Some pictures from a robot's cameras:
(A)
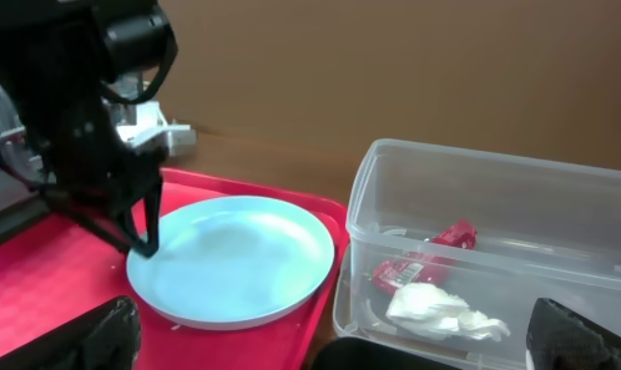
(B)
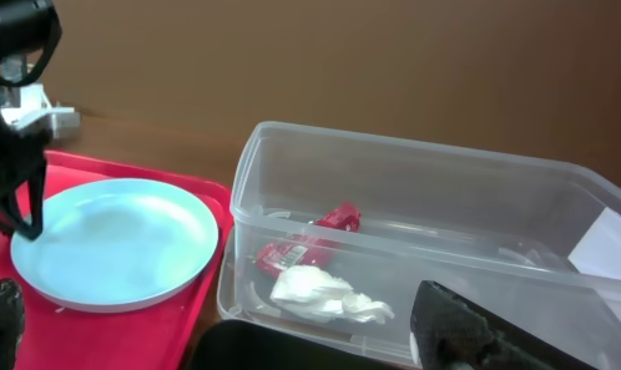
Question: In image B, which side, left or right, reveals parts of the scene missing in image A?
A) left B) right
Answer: B

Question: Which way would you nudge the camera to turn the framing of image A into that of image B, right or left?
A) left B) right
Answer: B

